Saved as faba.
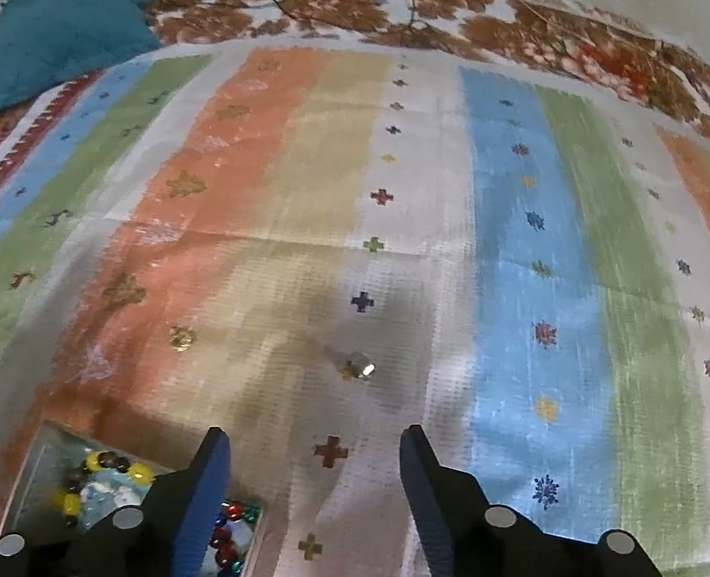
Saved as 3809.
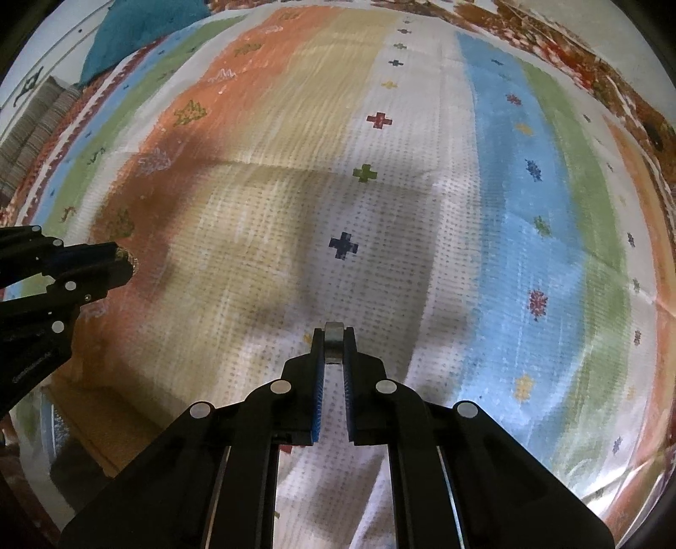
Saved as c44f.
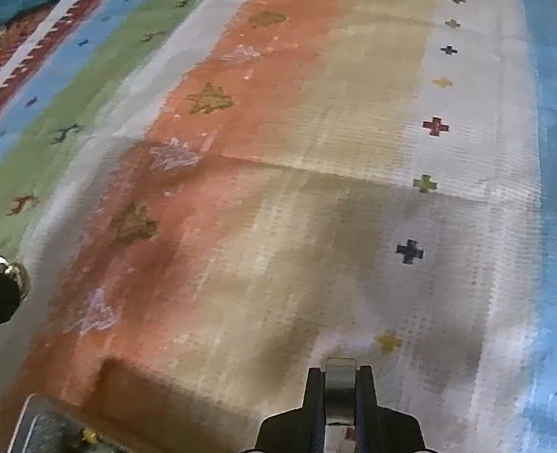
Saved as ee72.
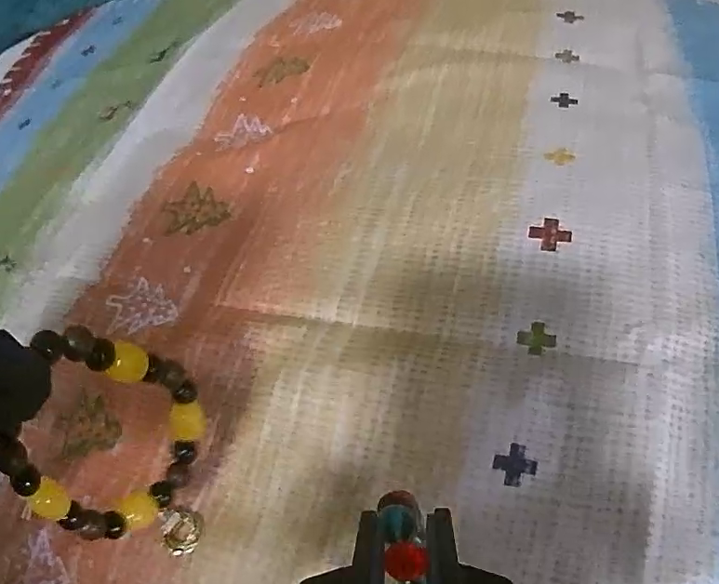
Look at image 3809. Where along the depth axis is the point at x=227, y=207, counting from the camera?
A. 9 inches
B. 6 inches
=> B.
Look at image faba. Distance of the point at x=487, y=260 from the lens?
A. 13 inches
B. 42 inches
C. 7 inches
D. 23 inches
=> A.
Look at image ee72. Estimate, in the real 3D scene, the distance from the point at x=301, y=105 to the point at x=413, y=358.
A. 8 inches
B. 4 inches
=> A.
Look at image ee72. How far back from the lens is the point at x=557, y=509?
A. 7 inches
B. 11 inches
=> A.
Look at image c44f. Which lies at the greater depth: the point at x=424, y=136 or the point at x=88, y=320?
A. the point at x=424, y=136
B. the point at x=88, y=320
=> A.
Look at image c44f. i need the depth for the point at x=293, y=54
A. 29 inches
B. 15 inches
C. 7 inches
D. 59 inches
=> B.
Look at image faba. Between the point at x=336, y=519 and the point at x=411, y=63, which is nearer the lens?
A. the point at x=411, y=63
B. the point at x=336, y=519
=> B.
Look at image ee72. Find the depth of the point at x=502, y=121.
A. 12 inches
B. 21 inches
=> A.
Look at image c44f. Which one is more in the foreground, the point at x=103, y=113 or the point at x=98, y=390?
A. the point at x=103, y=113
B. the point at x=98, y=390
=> B.
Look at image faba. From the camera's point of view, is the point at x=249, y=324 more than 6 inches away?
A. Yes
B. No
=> A.
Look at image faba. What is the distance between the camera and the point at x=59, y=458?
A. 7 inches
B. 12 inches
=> A.
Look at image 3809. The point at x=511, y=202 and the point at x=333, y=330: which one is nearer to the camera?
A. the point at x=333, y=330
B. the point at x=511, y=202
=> A.
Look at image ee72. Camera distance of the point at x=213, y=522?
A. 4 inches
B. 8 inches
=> B.
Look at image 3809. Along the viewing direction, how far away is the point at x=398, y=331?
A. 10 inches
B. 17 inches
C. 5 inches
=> C.
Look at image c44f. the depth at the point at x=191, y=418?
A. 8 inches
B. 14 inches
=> A.
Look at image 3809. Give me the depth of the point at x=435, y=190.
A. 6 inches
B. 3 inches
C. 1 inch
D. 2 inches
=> A.
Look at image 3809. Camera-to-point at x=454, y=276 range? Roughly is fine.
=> 6 inches.
